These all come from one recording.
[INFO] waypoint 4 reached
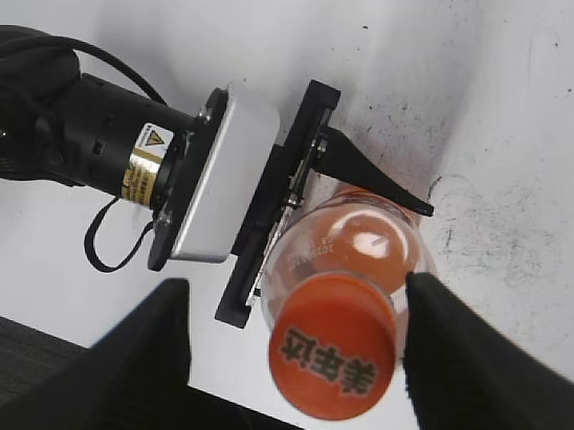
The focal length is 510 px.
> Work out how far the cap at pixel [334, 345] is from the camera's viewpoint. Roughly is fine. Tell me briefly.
Maybe 11 cm.
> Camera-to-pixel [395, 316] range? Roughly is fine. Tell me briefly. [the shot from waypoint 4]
It's roughly 12 cm from the lens.
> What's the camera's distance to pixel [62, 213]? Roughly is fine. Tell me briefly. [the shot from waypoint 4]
That's 39 cm.
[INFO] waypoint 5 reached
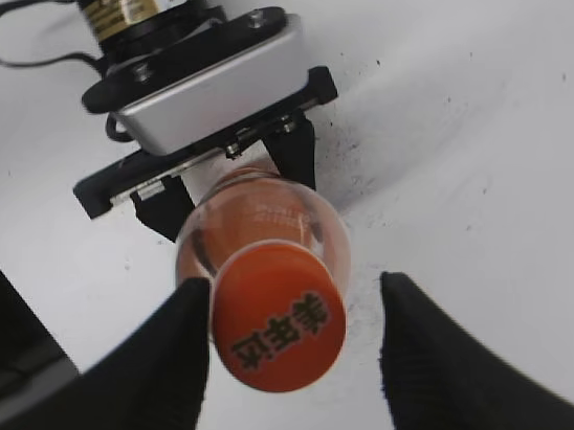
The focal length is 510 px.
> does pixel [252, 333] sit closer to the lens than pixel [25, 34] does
Yep.
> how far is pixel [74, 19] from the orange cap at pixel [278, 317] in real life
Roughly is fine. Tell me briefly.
Straight line: 29 cm.
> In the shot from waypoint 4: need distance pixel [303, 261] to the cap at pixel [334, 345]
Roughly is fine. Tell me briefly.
Around 4 cm, point to point.
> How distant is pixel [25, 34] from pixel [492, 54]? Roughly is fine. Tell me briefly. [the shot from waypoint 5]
About 30 cm.
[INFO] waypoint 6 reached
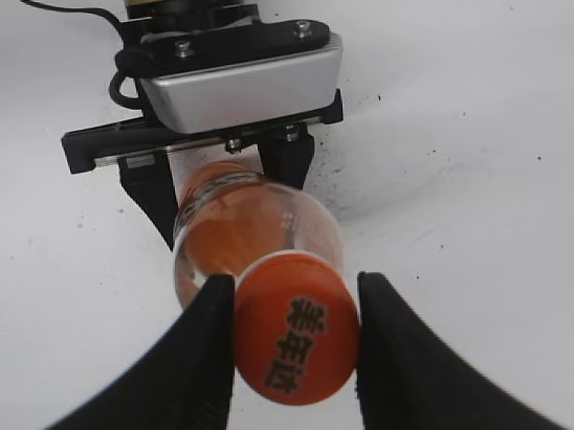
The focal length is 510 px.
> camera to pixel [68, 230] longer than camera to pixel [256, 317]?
Yep.
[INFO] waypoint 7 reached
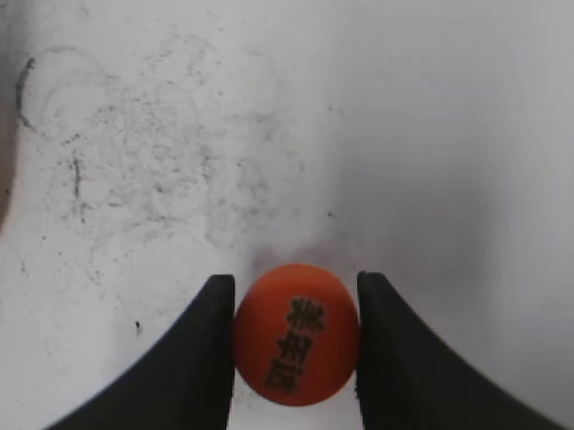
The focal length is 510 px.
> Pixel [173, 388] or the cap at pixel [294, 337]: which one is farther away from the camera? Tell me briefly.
I think the cap at pixel [294, 337].
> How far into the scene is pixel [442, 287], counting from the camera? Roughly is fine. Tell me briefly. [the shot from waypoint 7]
Looks like 14 cm.
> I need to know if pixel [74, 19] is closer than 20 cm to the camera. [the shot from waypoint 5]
Nope.
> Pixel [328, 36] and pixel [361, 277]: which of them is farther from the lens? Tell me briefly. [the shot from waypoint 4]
Probably pixel [328, 36].
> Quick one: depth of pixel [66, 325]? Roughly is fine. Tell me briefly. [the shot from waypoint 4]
Estimated at 40 cm.
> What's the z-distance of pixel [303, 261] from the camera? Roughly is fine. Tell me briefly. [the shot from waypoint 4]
15 cm, roughly.
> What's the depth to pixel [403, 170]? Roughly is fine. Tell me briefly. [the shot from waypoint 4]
Close to 33 cm.
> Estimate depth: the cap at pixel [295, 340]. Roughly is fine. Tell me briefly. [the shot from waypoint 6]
The camera is 11 cm from the cap at pixel [295, 340].
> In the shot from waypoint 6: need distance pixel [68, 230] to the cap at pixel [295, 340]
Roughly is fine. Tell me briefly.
Close to 27 cm.
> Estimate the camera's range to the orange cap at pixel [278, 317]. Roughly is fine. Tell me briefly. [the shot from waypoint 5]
The depth is 11 cm.
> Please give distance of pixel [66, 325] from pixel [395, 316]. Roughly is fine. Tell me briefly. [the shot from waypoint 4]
It comes to 35 cm.
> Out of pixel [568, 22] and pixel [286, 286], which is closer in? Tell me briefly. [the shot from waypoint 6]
Pixel [286, 286] is closer to the camera.
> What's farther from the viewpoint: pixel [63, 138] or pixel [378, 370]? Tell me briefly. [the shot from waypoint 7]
It's pixel [63, 138].
